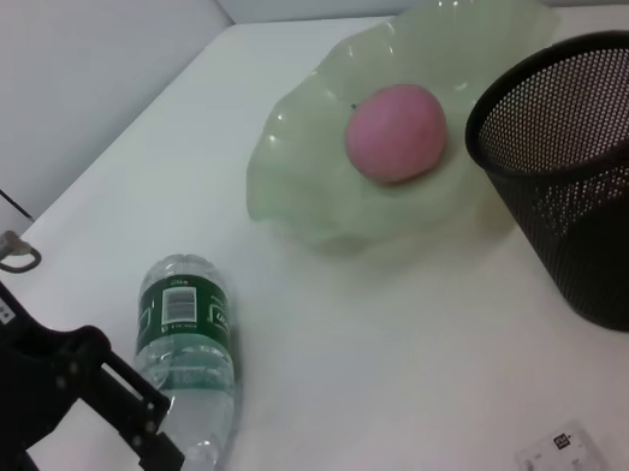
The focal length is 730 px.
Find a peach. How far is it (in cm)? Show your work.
Location: (397, 130)
Endpoints: (345, 150), (445, 119)
Size in the image = sqrt((445 - 345)^2 + (150 - 119)^2) = 105 px
Actual size ≈ 6.6 cm
Depth = focal length * actual size / size in the image = 730 * 6.6 / 105 = 45.9 cm
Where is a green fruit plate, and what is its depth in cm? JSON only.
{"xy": [316, 196], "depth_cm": 51.0}
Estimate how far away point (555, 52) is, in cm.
31.5
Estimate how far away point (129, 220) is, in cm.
70.8
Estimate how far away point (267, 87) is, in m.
0.738
